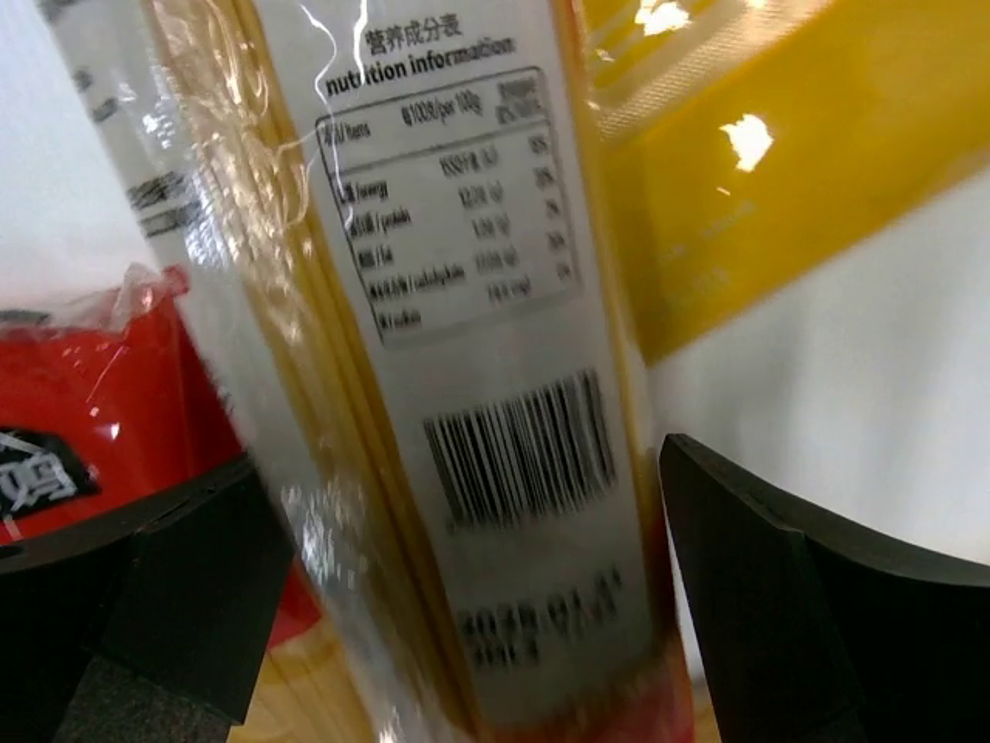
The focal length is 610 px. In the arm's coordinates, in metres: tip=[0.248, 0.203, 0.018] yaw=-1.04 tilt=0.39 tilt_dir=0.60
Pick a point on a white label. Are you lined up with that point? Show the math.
White label: pixel (427, 107)
Going straight down, the gripper lands at: (484, 445)
Gap right in the picture ≈ -0.004 m
Gap up in the picture ≈ 0.079 m
Picture right, in the arm's axes = (cos(yaw), sin(yaw)) = (cos(-1.04), sin(-1.04)) = (0.506, -0.862)
Picture up, in the arm's axes = (-sin(yaw), cos(yaw)) = (0.862, 0.506)
Move = gap right · picture right + gap up · picture up = -0.004 · (0.506, -0.862) + 0.079 · (0.862, 0.506) = (0.066, 0.043) m
Target = tip + move = (0.248, 0.203) + (0.066, 0.043) = (0.314, 0.246) m
Length of the move = √(0.066² + 0.043²) = 0.079 m
Lined up (within 0.02 m)? 0.079 ≥ 0.02, so no
